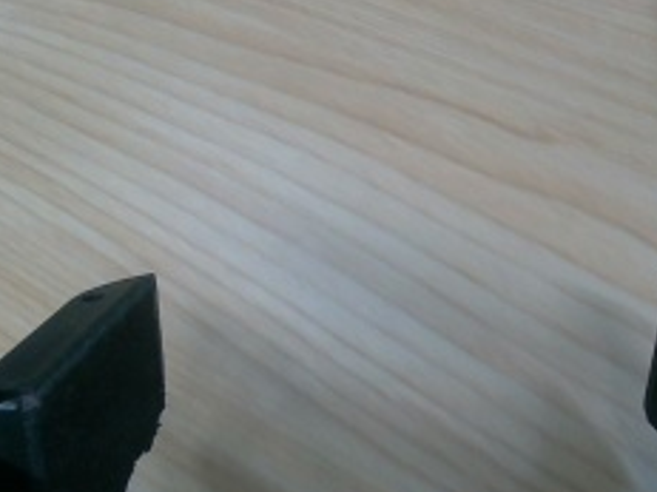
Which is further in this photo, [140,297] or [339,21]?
[339,21]

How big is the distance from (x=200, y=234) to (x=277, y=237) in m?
0.017

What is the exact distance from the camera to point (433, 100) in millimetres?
154

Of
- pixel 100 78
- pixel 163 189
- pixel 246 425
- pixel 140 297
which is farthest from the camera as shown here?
pixel 100 78

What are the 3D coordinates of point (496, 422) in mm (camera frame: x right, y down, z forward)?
(30, 32, 110)

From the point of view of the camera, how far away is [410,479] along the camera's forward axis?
10.5 cm

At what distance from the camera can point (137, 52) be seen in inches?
6.72

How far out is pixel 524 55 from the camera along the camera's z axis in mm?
161

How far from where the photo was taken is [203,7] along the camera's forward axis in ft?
0.590

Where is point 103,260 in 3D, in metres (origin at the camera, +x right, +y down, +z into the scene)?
(-0.048, 0.003, 0.134)

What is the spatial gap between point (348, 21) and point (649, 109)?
0.081m

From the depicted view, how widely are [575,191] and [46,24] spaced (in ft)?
0.491

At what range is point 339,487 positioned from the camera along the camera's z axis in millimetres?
105

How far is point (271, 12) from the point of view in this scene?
0.177 m

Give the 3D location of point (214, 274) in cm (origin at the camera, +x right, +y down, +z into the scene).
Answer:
(-2.4, 0.6, 13.1)

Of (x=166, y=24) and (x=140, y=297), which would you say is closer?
(x=140, y=297)

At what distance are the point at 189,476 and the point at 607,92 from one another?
0.427 ft

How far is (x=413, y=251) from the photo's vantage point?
13.1cm

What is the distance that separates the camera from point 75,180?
14.7cm

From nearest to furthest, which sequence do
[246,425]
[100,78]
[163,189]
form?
[246,425]
[163,189]
[100,78]

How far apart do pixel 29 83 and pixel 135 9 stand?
0.037 metres

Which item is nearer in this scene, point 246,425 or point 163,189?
point 246,425

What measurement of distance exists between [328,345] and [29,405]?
0.219ft
